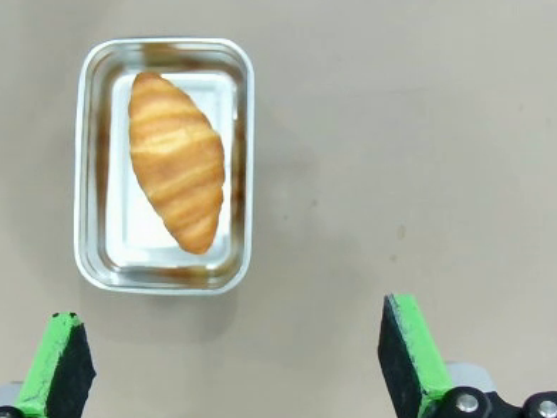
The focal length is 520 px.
Length of the croissant @ (175,147) (longest side)? Answer in a sentence.
I'd guess 11.6 cm.
Am I right that the croissant @ (175,147) is wider than 5 cm?
Yes.
What is the distance between the camera and the croissant @ (175,147)? Answer in a sentence.
The depth is 36.6 cm.
